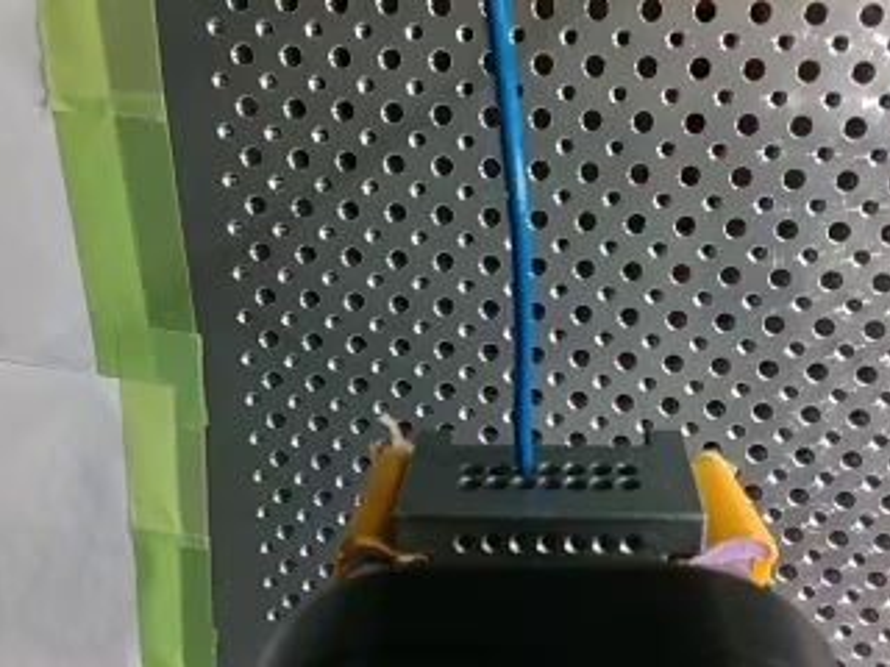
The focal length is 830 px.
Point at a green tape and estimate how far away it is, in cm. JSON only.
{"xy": [101, 54], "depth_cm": 34.1}
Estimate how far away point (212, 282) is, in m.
0.37
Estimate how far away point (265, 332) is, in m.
0.38
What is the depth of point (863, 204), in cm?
33.3
